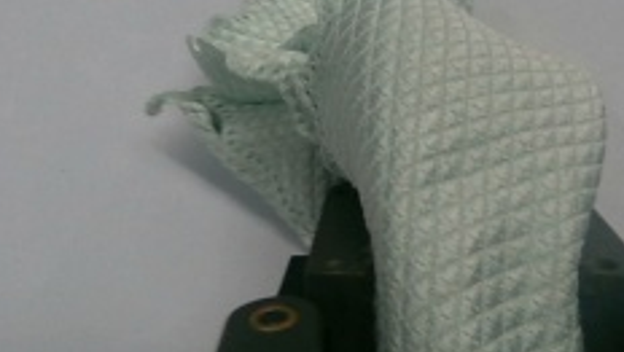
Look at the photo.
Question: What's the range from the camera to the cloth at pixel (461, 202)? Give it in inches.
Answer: 3in

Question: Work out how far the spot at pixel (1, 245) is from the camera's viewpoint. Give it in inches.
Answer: 5in

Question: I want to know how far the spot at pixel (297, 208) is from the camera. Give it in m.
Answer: 0.10m

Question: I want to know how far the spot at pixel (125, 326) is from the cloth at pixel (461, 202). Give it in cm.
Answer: 8cm

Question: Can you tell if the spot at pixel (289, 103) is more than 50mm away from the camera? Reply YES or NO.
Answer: YES

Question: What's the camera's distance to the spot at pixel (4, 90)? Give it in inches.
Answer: 6in

